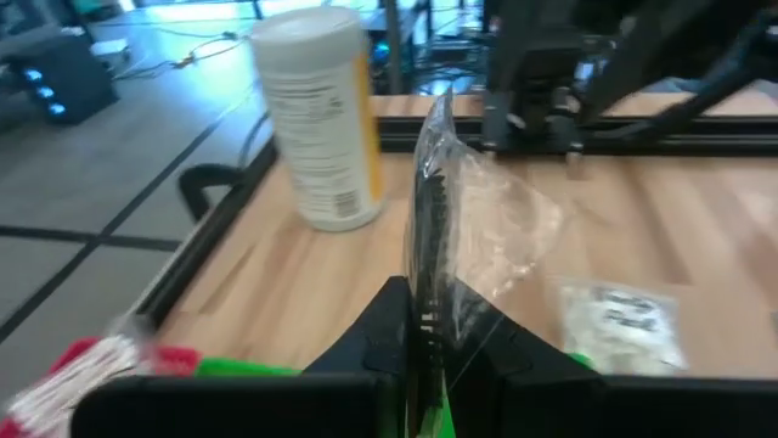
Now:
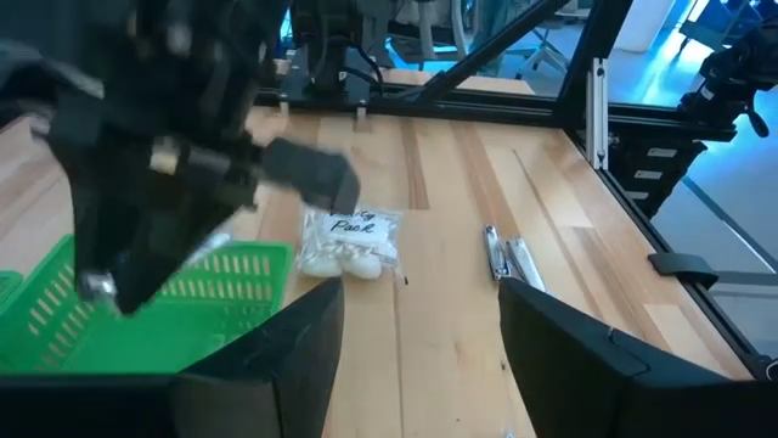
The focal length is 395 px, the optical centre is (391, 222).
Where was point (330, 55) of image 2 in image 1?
[540, 98]
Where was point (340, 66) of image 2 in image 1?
[550, 109]
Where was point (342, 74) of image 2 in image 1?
[550, 117]
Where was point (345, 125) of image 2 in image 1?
[557, 172]
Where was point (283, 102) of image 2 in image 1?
[490, 151]
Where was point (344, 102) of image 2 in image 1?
[552, 146]
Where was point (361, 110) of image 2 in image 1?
[574, 155]
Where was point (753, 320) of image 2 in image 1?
out of view
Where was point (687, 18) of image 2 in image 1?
out of view
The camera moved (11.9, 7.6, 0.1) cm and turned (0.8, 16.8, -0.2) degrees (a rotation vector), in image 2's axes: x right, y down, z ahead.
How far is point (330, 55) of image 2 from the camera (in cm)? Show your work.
Match in image 1: (540, 98)
Lens distortion: small
Corrected for the turn = (540, 98) rotated by (-0.8, -16.8, 0.2) degrees = (418, 112)
Disparity in x = 418 - 330 = 88 px
Pixels from centre = 418 - 391 = 27 px
Depth = (focal length * move right - pixels from centre * move ahead) / disparity = (395 * 11.9 - 27 * 0.1) / 88 = (4700.5 - 2.7) / 88 = 4697.8 / 88 = 53.4 cm
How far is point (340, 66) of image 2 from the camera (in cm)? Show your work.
Match in image 1: (550, 109)
Lens distortion: small
Corrected for the turn = (550, 109) rotated by (-0.8, -16.8, 0.2) degrees = (426, 123)
Disparity in x = 426 - 340 = 86 px
Pixels from centre = 426 - 391 = 35 px
Depth = (focal length * move right - pixels from centre * move ahead) / disparity = (395 * 11.9 - 35 * 0.1) / 86 = (4700.5 - 3.5) / 86 = 4697 / 86 = 54.6 cm
